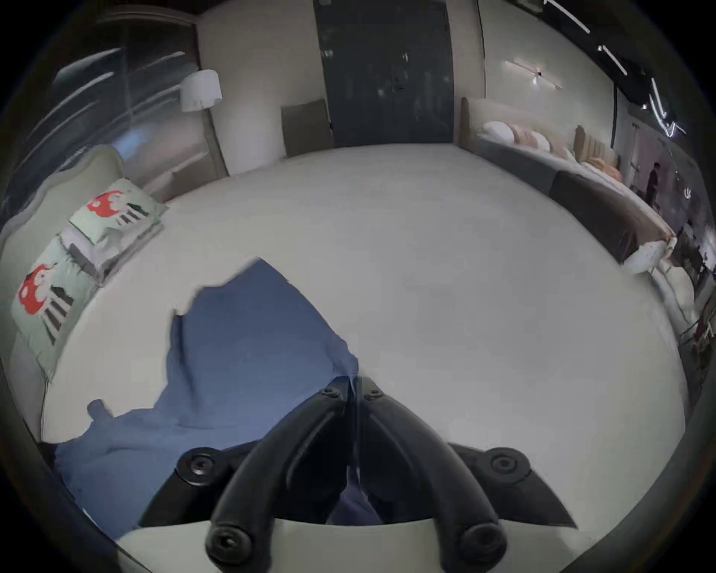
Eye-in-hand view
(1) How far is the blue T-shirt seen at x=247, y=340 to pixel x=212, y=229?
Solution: Around 0.364 m
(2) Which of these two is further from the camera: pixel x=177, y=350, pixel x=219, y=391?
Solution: Pixel x=177, y=350
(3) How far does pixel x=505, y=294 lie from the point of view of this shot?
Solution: Around 0.195 m
